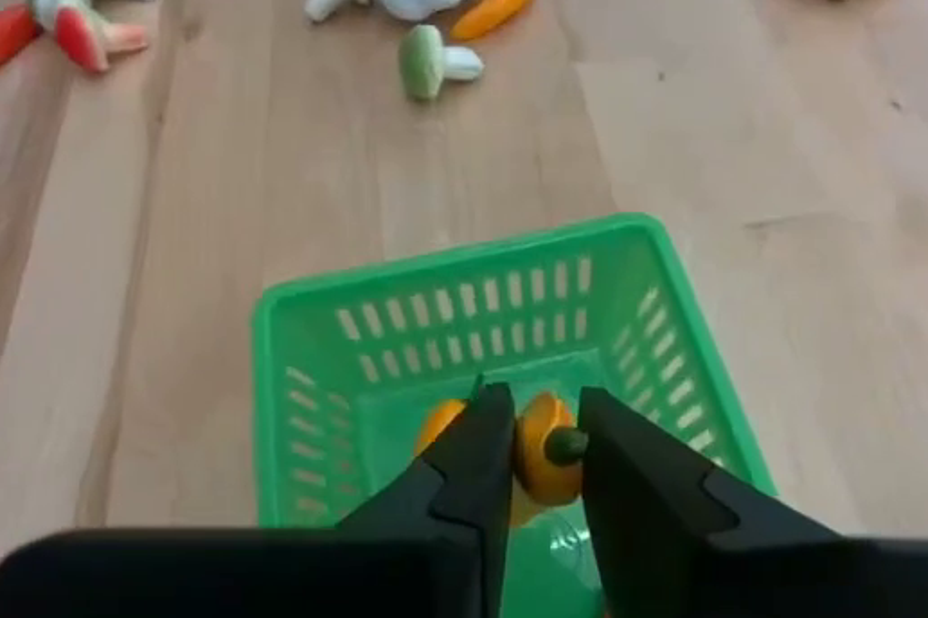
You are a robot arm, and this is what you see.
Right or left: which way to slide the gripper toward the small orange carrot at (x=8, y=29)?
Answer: left
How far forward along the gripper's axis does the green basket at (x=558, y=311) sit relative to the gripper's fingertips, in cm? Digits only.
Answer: 7.6
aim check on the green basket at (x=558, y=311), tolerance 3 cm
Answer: yes
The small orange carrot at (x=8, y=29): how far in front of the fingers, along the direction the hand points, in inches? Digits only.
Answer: 8.2
